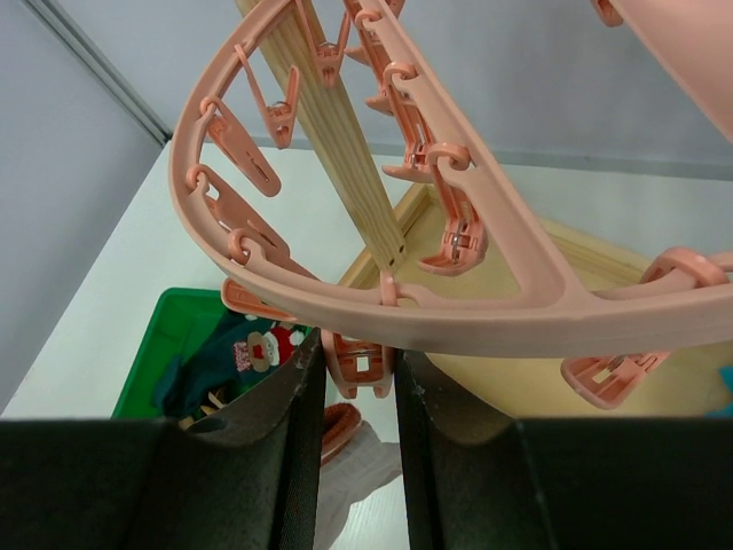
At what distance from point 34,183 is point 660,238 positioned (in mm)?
919

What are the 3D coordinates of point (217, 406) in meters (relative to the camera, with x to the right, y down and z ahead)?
(-0.187, 0.164, 0.564)

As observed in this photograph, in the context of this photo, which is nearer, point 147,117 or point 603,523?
point 603,523

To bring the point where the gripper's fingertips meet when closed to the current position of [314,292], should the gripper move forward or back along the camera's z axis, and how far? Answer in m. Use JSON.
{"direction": "back", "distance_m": 0.027}

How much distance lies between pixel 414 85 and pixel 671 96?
0.50 metres

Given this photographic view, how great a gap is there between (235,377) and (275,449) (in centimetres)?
53.6

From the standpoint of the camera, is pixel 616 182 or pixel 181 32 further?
pixel 181 32

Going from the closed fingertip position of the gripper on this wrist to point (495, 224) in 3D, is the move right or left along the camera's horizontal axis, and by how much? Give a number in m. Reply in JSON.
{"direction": "right", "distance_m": 0.036}

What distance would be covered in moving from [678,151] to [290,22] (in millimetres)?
522

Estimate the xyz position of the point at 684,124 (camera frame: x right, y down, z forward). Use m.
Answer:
(0.381, -0.181, 0.527)

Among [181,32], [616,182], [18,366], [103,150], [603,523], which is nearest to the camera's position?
[603,523]

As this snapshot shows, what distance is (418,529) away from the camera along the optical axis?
0.08m

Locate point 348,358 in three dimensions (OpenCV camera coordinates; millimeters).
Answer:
(-5, 25, 137)

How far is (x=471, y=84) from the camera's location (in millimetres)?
577

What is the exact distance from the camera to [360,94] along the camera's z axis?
662 millimetres

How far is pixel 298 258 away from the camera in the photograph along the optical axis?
0.66 metres

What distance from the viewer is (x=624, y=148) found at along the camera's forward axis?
1.917 feet

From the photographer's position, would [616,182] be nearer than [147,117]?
Yes

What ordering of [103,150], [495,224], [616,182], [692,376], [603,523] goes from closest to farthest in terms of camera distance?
[603,523] < [495,224] < [692,376] < [616,182] < [103,150]

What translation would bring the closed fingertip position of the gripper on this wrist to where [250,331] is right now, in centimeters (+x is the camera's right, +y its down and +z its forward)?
(-14.9, 5.2, 43.9)

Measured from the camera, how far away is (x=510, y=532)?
0.135ft

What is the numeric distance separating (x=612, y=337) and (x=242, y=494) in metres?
0.08

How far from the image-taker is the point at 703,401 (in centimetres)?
43.5

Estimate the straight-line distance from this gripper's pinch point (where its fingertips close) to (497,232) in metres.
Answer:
0.06

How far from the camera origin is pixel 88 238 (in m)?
0.83

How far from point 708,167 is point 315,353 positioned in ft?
2.10

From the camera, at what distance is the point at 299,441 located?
8.0 centimetres
